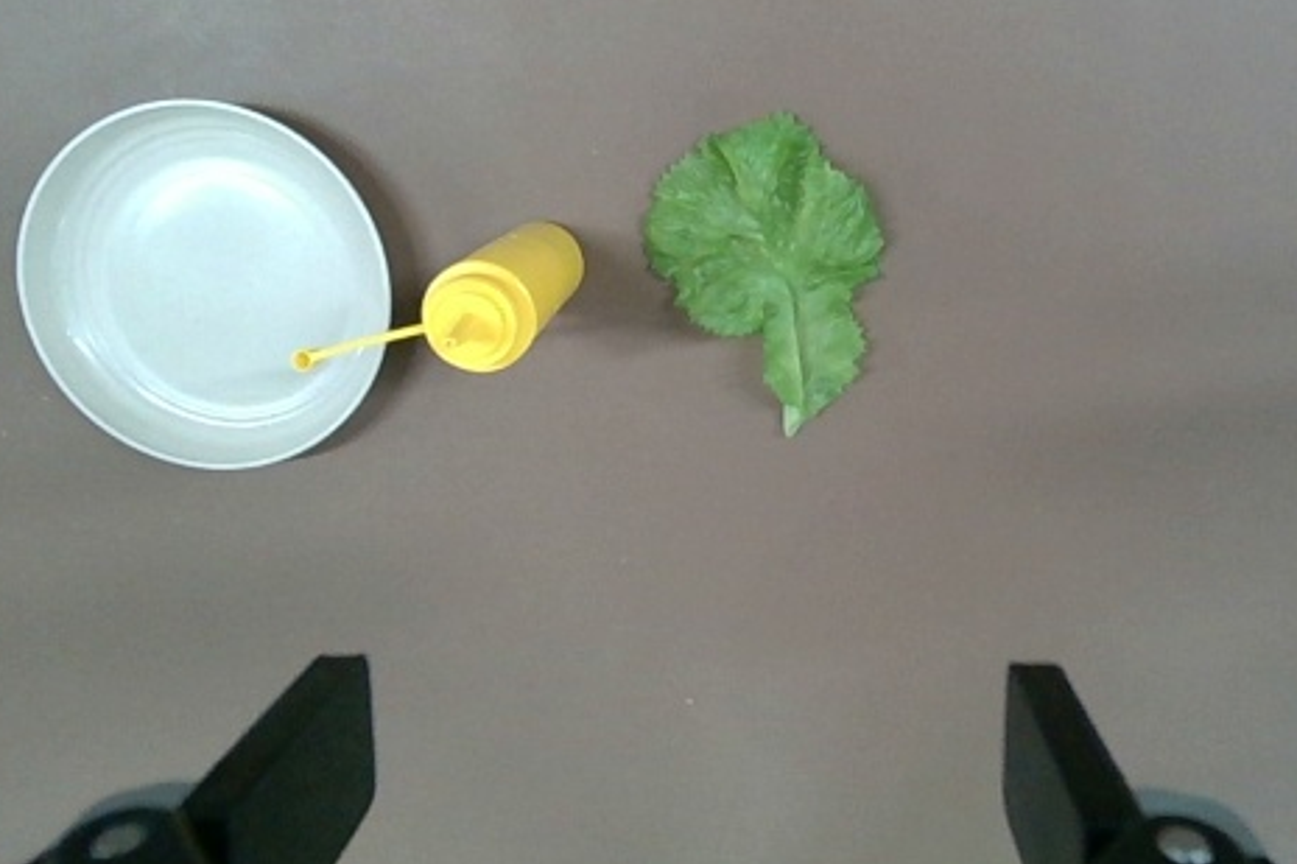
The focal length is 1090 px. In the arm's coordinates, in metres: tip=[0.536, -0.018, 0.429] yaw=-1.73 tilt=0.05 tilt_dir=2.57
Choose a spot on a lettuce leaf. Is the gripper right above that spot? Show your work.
Lettuce leaf: at (767, 241)
Going straight down, the gripper lands at: (756, 285)
Error right in the image ~ 0.007 m
Error up in the image ~ 0.022 m
Image right, in the arm's axes = (cos(yaw), sin(yaw)) = (cos(-1.73), sin(-1.73)) = (-0.159, -0.987)
Image up, in the arm's axes = (-sin(yaw), cos(yaw)) = (0.987, -0.159)
Move = error right * image right + error up * image up = 0.007 * (-0.159, -0.987) + 0.022 * (0.987, -0.159) = (0.021, -0.010) m
New position = tip + move = (0.536, -0.018) + (0.021, -0.010) = (0.557, -0.028) m
Length of the move = sqrt(0.021**2 + (-0.010)**2) = 0.023 m
Lined up (within 0.02 m)? 0.023 >= 0.02, so no
